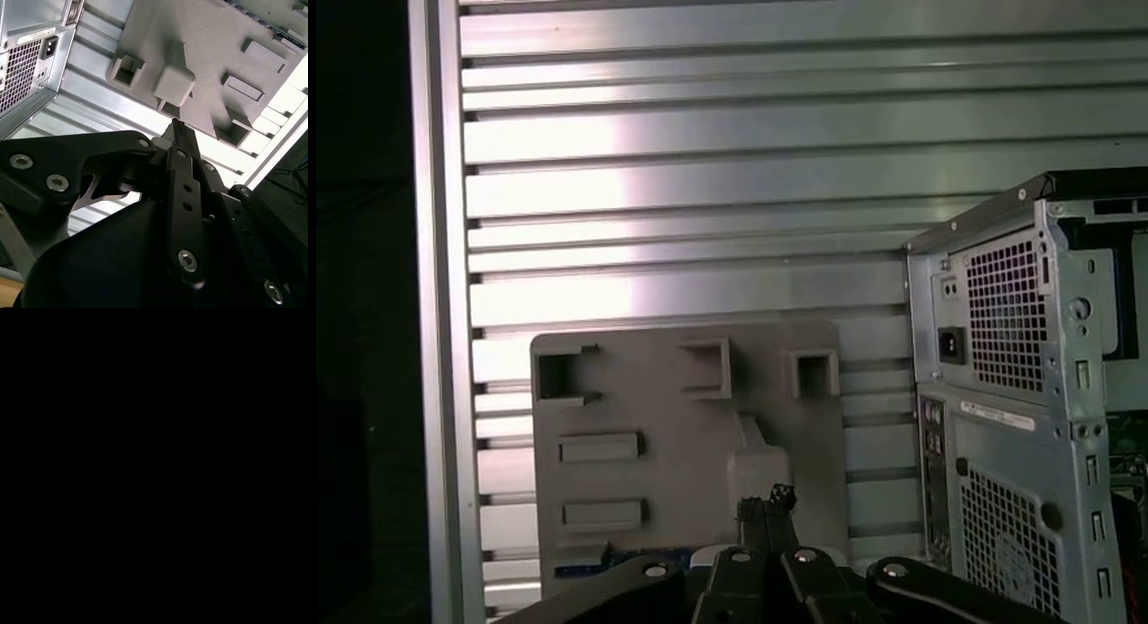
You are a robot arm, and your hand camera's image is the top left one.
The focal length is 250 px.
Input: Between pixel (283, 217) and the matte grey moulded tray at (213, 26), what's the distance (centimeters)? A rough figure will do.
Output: approx 155 centimeters
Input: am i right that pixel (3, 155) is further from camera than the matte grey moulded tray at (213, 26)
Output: No
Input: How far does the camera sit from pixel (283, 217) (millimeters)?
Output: About 1551 millimeters.
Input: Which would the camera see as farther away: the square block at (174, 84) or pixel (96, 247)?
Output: I think the square block at (174, 84).
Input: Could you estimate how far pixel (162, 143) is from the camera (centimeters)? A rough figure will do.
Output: Looks like 13 centimeters.
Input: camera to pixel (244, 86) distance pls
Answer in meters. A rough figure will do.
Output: Its depth is about 0.33 meters.
